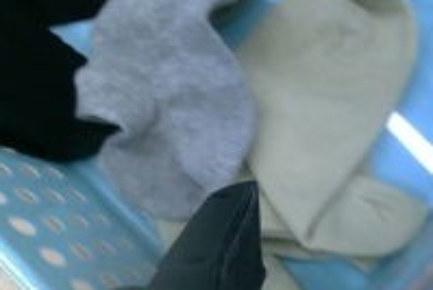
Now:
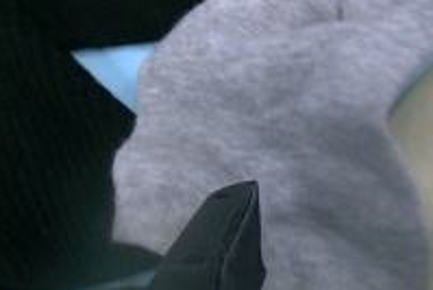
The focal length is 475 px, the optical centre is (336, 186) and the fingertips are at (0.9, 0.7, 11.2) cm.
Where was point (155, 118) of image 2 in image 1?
[100, 55]
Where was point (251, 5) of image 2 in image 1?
out of view
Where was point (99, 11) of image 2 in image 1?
[62, 0]
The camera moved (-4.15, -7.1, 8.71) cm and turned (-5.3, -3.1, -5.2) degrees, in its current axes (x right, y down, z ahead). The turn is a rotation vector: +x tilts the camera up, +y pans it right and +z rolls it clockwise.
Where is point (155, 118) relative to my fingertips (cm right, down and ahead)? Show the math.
Same point in image 1: (100, 55)
Lens distortion: small
Without the rotation = (100, 55) rotated by (5.3, 3.1, 5.2) degrees = (139, -10)
Shift in y = -10 − 118 = -128 px
Pixels from centre = -10 − 186 = -196 px
Depth = (focal length × move down − pixels from centre × move ahead) ÷ shift = (475 × (-7.1) − (-196) × 8.71) ÷ (-128) = (-3372.5 − (-1707.16)) ÷ (-128) = -1665.34 ÷ (-128) = 13.0 cm
Right of the camera = (x − centre x) × depth ÷ focal length = (155 − 336) × 13.0 ÷ 475 = -5.0 cm
Down from the camera = (y − centre y) × depth ÷ focal length = (118 − 186) × 13.0 ÷ 475 = -1.9 cm
From the fingertips = (right, down, depth) − fingertips = (-5.0, -1.9, 13.0) − (0.9, 0.7, 11.2) = (-5.9, -2.6, 1.8) cm
Between the fingers? no
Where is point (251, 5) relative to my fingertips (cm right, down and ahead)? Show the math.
Same point in image 1: out of view, so can't triangulate
Depth ≈ 12.1 cm
Right of the camera = (x − centre x) × depth ÷ focal length = (251 − 336) × 12.1 ÷ 475 = -2.2 cm
Down from the camera = (y − centre y) × depth ÷ focal length = (5 − 186) × 12.1 ÷ 475 = -4.6 cm
From the fingertips = (right, down, depth) − fingertips = (-2.2, -4.6, 12.1) − (0.9, 0.7, 11.2) = (-3.1, -5.3, 0.9) cm
Between the fingers? no
